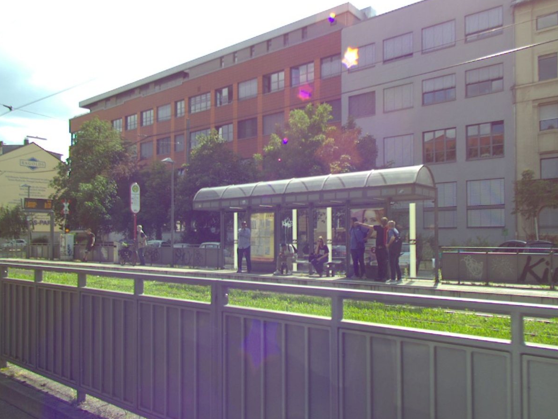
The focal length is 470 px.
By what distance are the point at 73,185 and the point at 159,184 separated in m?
11.7

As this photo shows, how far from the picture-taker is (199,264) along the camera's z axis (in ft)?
62.3

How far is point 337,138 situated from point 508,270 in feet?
76.9

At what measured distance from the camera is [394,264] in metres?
12.2

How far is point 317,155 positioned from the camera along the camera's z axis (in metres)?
30.5

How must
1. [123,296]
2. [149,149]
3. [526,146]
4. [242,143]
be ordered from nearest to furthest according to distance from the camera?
[123,296], [526,146], [242,143], [149,149]

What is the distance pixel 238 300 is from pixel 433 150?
3158 centimetres

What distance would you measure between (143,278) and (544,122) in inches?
1379

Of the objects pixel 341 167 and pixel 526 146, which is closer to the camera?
pixel 341 167

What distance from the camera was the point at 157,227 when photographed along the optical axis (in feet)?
136

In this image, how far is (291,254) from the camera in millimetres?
15243

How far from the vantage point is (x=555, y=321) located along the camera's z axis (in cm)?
871

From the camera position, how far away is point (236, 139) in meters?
52.4

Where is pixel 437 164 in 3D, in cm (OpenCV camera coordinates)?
(1264, -352, 3886)

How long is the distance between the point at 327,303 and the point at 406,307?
1.75 metres

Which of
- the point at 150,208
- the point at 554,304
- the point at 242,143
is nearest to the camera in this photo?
the point at 554,304

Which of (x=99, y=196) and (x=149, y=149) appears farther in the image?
(x=149, y=149)

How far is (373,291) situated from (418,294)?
1119 millimetres

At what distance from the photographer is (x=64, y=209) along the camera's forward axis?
4498cm

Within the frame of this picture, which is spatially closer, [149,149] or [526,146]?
[526,146]

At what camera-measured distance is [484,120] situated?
36941mm

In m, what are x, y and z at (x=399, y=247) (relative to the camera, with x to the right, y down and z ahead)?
(3.00, 0.94, 11.99)

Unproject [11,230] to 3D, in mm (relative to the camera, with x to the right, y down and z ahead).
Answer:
(-30259, 2316, 51155)
